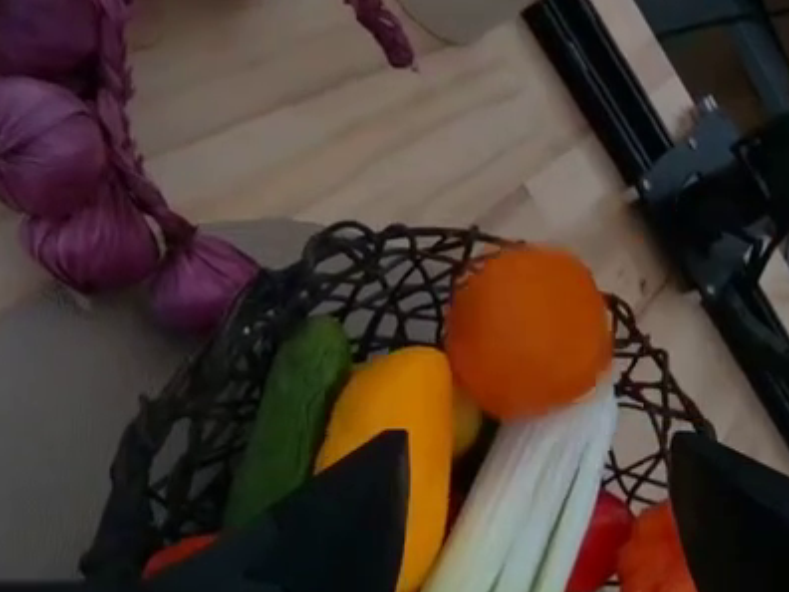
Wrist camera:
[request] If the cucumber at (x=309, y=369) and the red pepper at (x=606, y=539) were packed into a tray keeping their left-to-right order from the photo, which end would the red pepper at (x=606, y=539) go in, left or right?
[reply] Right.
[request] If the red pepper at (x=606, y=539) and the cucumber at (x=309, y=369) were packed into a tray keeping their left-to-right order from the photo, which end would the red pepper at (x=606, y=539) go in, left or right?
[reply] Right.
